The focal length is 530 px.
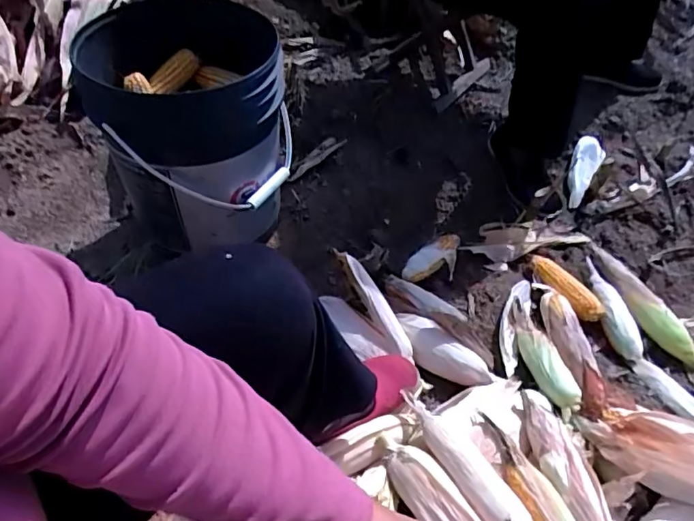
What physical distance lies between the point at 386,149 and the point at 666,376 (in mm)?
741

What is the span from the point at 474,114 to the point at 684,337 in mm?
742

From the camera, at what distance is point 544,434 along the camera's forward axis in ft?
2.457

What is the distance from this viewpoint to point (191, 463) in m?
0.324

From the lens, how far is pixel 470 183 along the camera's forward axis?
4.091 ft

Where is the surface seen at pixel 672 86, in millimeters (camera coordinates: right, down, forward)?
(940, -501, 1544)

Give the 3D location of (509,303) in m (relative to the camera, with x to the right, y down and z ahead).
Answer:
(0.301, 0.080, 0.991)

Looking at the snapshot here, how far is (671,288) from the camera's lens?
3.535ft

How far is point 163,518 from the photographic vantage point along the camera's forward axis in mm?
728

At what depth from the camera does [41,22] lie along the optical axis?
1.360 m

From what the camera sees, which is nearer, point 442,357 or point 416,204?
point 442,357

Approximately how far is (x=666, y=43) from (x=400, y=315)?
4.614 ft

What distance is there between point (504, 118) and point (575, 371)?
712 mm

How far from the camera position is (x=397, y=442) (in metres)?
0.754

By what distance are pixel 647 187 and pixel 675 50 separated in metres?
0.679

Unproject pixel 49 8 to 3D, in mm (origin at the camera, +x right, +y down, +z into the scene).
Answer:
(-771, -653, 1386)

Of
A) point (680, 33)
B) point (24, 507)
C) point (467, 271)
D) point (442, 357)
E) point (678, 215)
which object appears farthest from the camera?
point (680, 33)

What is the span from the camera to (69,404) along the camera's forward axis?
289mm

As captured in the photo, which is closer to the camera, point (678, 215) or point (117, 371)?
point (117, 371)

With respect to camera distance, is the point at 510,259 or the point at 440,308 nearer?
the point at 440,308

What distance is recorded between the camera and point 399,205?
1151 millimetres

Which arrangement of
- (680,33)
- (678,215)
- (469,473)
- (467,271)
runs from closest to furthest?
(469,473) → (467,271) → (678,215) → (680,33)
